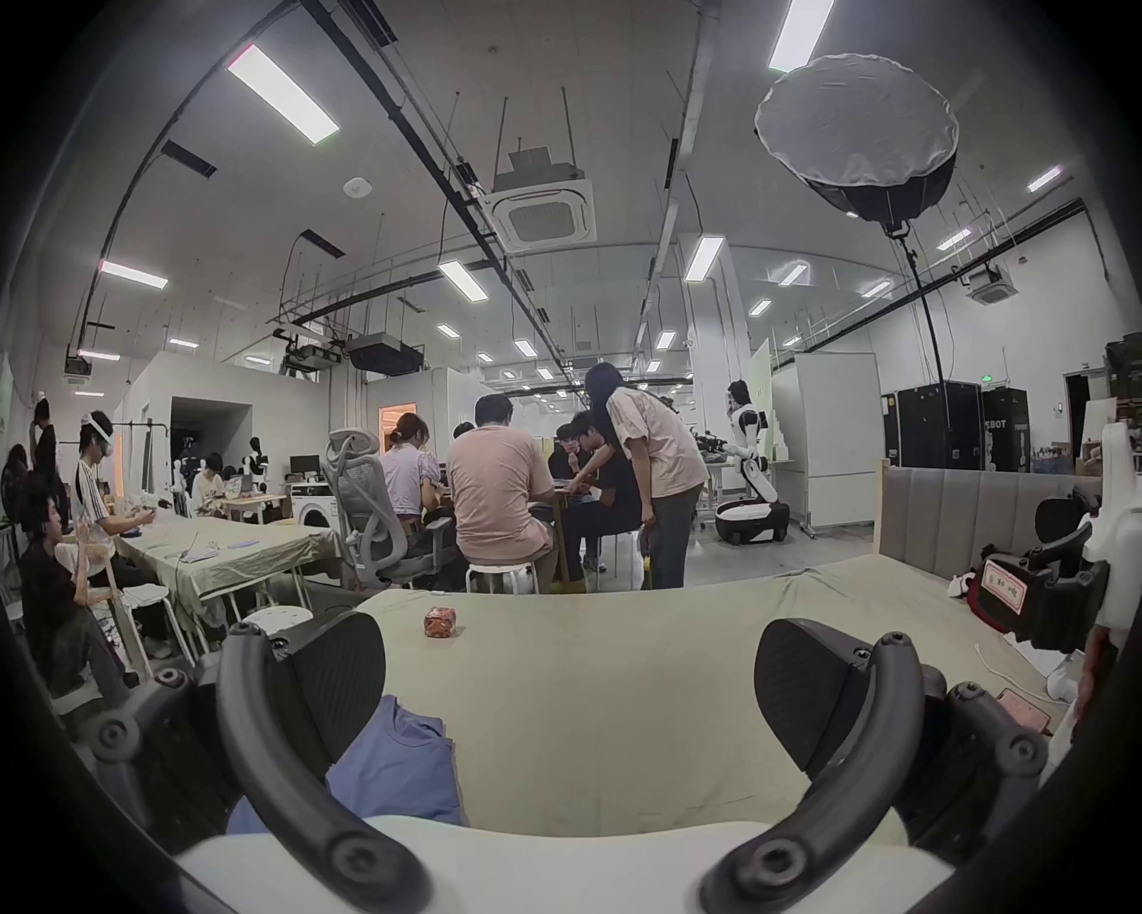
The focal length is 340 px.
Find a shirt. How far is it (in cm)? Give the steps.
Pixel: (497, 468)
Edges: (494, 425), (511, 562)
Size in pixels = √((511 - 494)² + (562 - 425)²) = 138 px
Actual size ≈ 64.1 cm
Distance from the camera = focal length · actual size / size in pixels = 340 · 64.1 / 138 = 157.9 cm
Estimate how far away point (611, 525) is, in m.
2.086
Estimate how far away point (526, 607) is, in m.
1.008
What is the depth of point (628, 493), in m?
2.009
